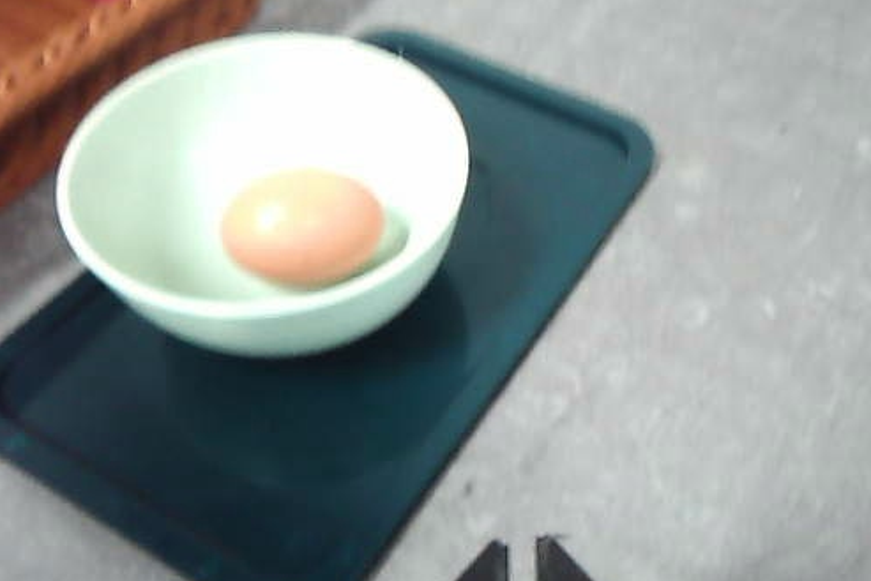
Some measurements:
Question: Is the statement that the egg @ (299, 226) outsizes the bowl @ (228, 112) in real life untrue?
Answer: Yes

Question: Holding which one near the lens would still let the robot see more of the scene, the egg @ (299, 226) or the bowl @ (228, 112)?
Answer: The egg

Question: In a 1x2 grid whose cells are indexed by increasing x, which cell contains the egg @ (299, 226), column 0 or column 1?
Answer: Column 0

Question: Would it be wrong to say the part of the tray @ (267, 477) is in the left half of the picture?
Answer: No

Question: Poking the tray @ (267, 477) so it moves away from the image's vertical centre line: left or right side?
Answer: Right

Question: Which side of the image centre has room free of the bowl @ (228, 112), right or left?
Answer: Right

